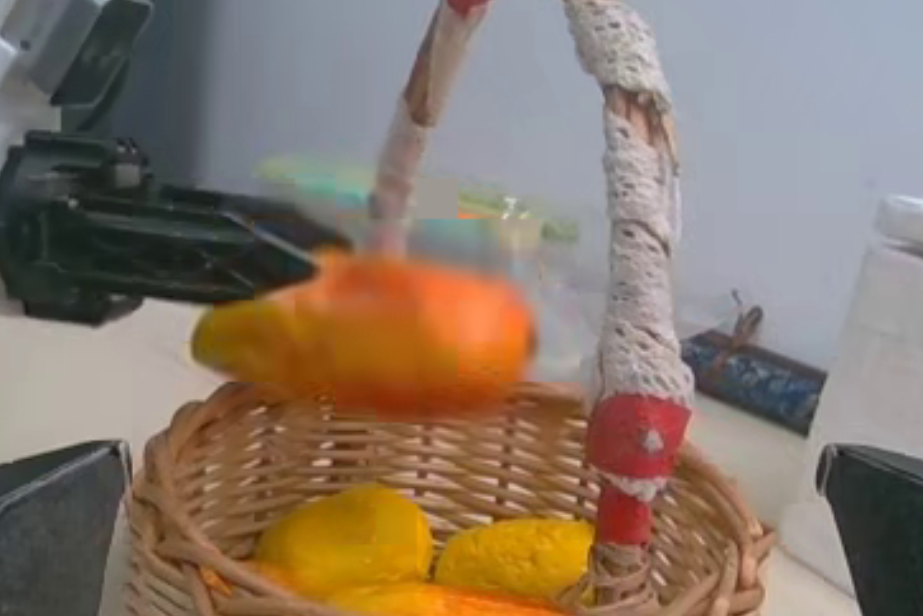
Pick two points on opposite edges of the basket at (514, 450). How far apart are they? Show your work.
Real size ≈ 18.3 cm
Edges: (180, 409), (718, 475)
Apparent size = sqrt((718 - 180)^2 + (475 - 409)^2) = 542 px
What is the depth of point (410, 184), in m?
0.354
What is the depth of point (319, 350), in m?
0.289
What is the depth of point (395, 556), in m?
0.360
